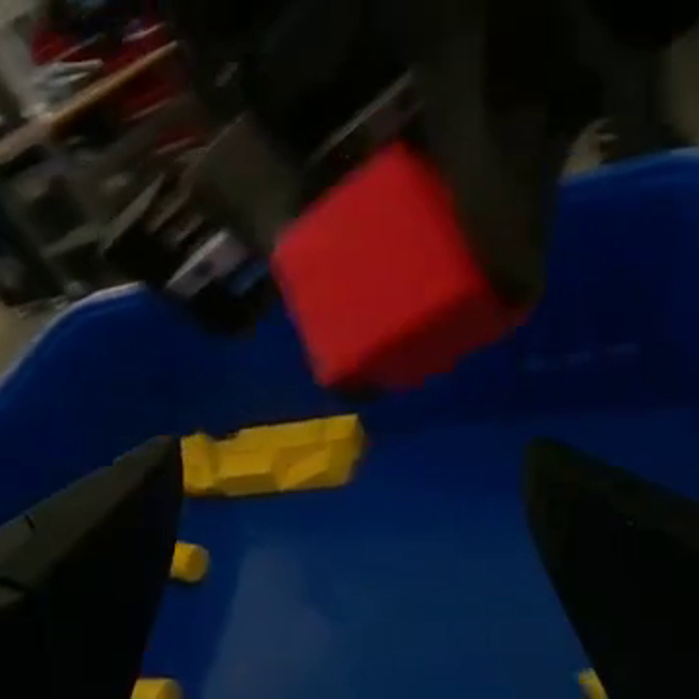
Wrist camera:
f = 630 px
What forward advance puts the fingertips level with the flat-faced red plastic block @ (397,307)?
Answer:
0.9 cm
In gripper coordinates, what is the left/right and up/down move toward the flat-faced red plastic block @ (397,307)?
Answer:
right 0.6 cm, up 2.6 cm
